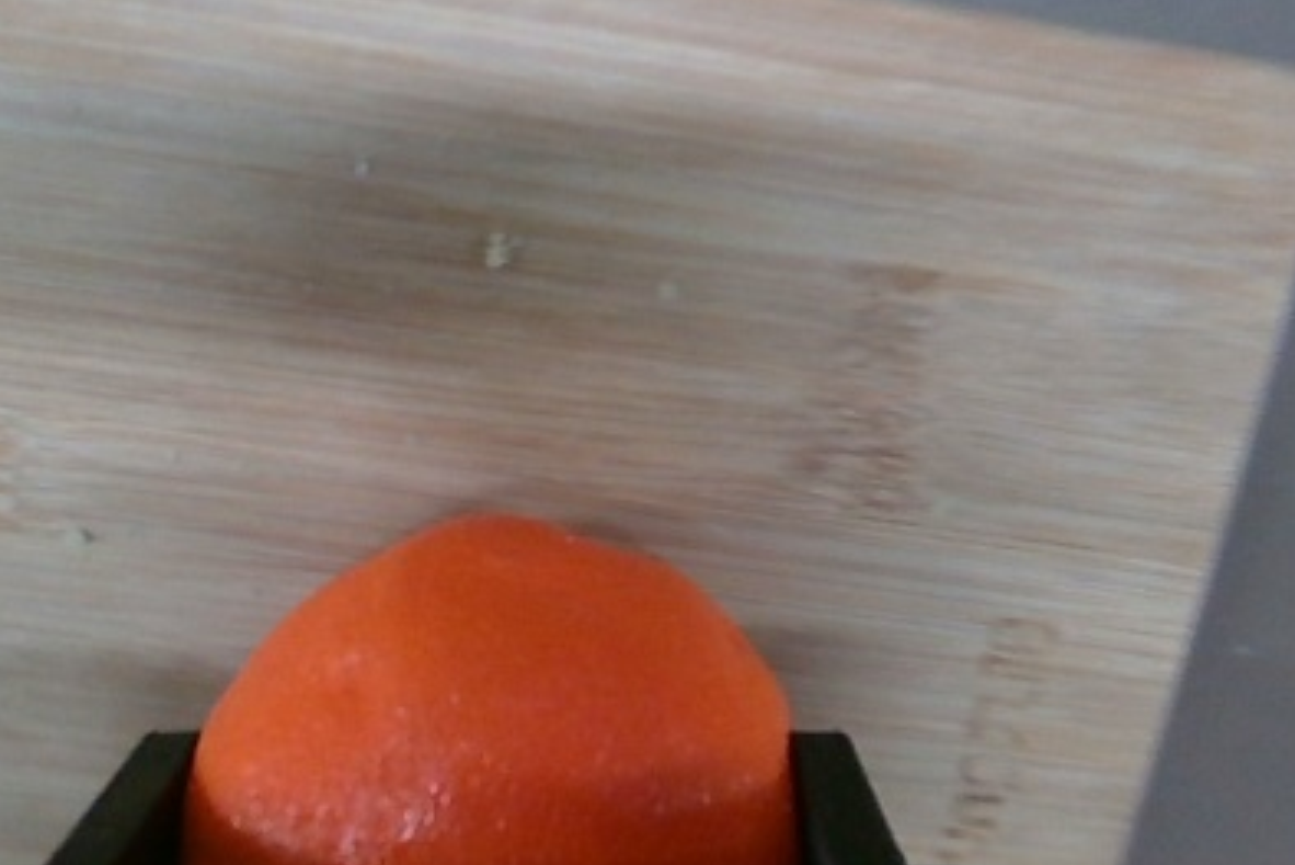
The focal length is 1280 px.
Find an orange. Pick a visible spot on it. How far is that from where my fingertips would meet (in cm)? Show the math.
Where the fingertips would meet: pixel (496, 781), depth: about 16.4 cm
Orange: pixel (494, 837), depth: about 12.4 cm
Ahead = object depth - fingertip depth = 12.4 - 16.4 = -4.0 cm
Right of the fingertips: about 0.2 cm
Down from the fingertips: about -1.0 cm
Total distance = sqrt(ahead^2 + right^2 + down^2) = sqrt((-4.0)^2 + 0.2^2 + (-1.0)^2) = 4.1 cm
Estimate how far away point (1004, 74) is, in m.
0.169
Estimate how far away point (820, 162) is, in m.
0.172
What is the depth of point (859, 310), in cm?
17.7
